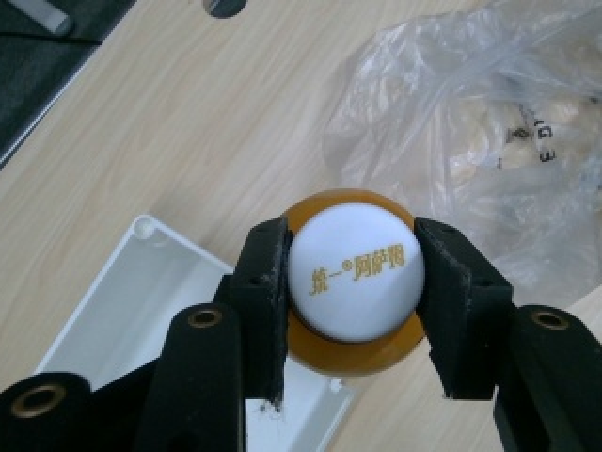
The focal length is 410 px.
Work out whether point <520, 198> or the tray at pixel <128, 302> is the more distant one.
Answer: the tray at pixel <128, 302>
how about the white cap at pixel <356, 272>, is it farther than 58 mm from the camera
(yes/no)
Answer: yes
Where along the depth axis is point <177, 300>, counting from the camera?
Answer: 38.2 cm
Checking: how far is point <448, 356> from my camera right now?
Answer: 7.9 cm
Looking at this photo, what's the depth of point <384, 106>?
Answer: 35.3 cm
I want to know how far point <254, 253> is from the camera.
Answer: 8.8 cm
